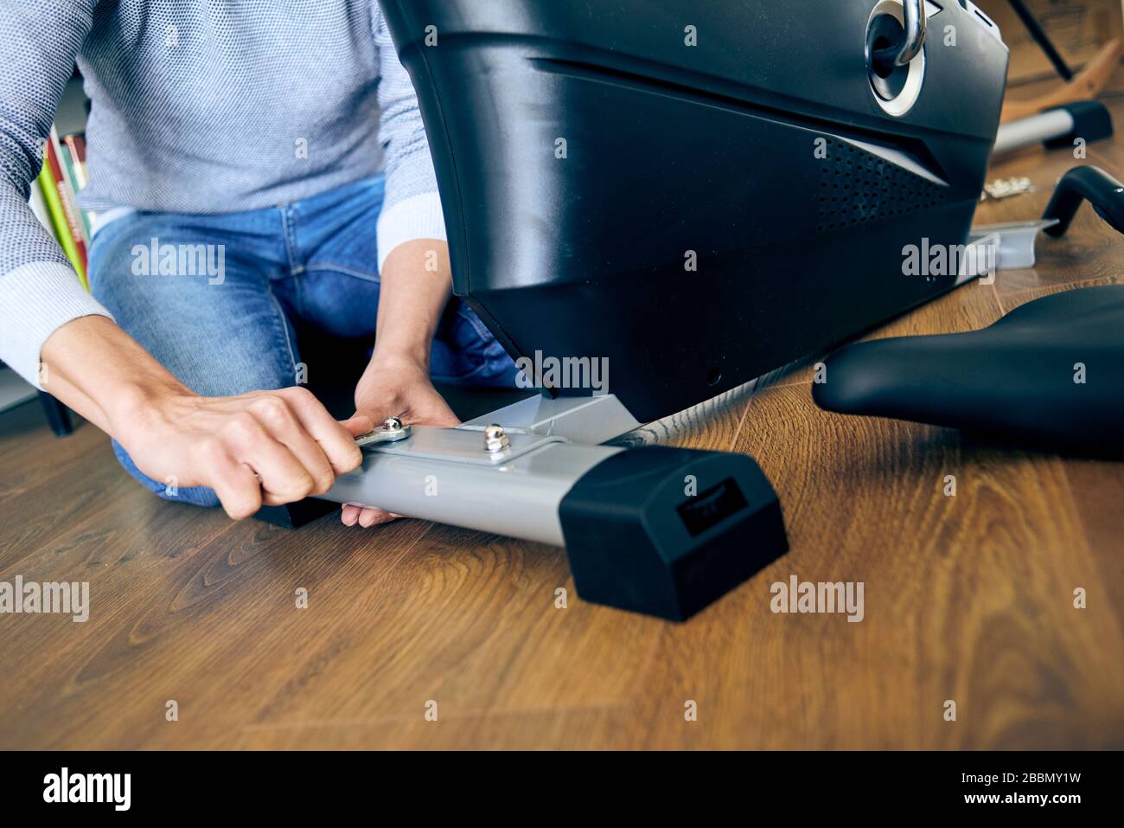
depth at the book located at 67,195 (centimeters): 197.8
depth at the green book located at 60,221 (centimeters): 197.5
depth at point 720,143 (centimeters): 104.2
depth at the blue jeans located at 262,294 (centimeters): 138.7
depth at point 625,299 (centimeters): 102.9
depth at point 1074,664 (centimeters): 79.9
